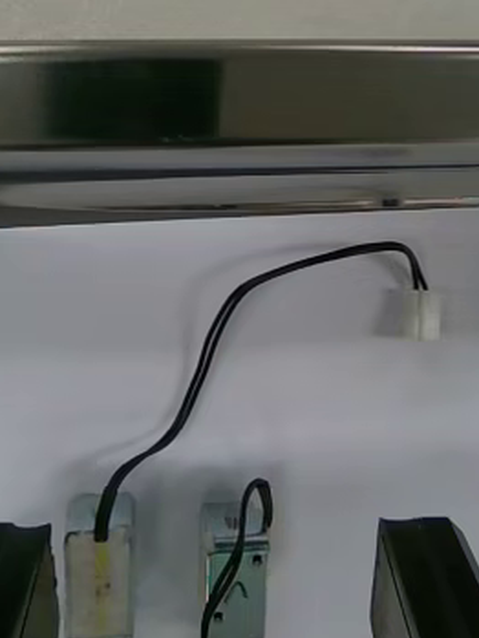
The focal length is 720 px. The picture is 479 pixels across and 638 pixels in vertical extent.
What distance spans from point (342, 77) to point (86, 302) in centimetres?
5.6

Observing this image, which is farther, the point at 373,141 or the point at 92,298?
the point at 92,298

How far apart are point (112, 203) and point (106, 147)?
0.091 ft

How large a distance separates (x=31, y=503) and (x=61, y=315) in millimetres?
33

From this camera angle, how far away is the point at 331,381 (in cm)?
12.6

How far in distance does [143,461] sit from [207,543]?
18mm

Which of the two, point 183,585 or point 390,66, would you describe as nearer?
point 390,66

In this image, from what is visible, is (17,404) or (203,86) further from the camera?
(17,404)

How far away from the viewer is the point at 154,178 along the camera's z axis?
94 mm

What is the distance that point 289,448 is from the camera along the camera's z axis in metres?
0.13

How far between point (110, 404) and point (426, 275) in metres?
0.06

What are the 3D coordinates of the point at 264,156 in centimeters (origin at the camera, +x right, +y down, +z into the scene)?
(0.3, -2.0, 8.5)

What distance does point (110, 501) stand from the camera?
11.9 cm

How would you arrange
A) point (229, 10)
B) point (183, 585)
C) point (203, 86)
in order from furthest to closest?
point (183, 585) → point (229, 10) → point (203, 86)

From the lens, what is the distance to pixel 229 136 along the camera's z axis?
8.0cm

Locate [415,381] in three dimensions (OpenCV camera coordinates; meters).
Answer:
(0.030, 0.010, 0.128)

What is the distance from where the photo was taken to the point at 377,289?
12.1 cm

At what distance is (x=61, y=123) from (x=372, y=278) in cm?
6.2

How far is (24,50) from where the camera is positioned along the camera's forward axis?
0.07m

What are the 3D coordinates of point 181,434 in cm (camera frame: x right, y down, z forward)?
(-1.0, 1.9, 12.5)

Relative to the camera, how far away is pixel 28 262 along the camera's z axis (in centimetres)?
11.1

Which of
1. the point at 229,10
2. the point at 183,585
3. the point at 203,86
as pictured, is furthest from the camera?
the point at 183,585

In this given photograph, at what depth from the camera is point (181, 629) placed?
13.7 centimetres
